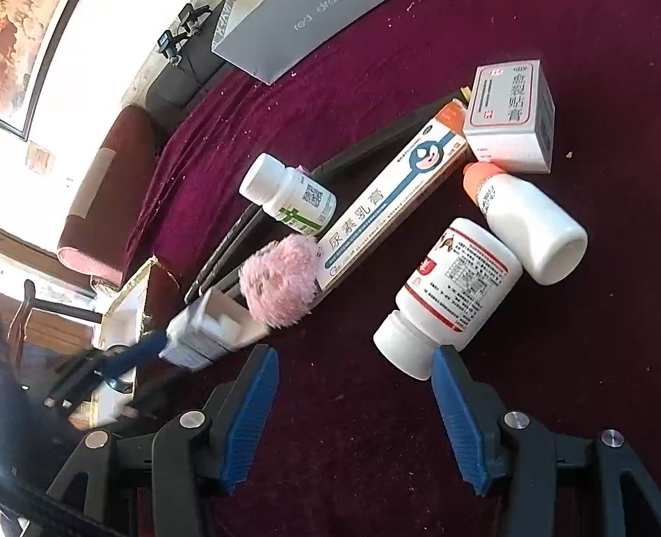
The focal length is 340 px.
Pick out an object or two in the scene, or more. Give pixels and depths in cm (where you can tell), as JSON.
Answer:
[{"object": "bench", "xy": [649, 68]}, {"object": "fluffy pink round puff", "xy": [277, 285], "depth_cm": 17.8}]

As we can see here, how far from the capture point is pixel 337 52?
313 millimetres

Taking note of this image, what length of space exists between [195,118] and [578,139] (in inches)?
27.04

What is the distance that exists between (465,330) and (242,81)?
535 millimetres

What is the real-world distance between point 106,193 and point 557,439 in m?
1.709

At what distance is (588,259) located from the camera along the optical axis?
109 mm

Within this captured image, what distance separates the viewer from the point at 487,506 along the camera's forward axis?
10.2 centimetres

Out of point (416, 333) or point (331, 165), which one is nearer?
point (416, 333)

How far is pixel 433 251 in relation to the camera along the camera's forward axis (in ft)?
0.414

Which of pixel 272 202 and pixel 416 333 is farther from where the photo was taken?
pixel 272 202

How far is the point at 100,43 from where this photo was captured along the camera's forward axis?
3.941 feet

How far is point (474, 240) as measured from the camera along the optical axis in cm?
11.4

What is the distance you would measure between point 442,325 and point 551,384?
0.051 metres

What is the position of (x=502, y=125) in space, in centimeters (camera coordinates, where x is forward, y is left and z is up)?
(11.9, -6.9, 5.9)

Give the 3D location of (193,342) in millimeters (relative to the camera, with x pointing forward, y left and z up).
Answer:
(222, 96, -51)

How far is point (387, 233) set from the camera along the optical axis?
170 millimetres

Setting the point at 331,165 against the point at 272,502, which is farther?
the point at 331,165

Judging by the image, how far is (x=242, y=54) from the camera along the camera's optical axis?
1.125 ft
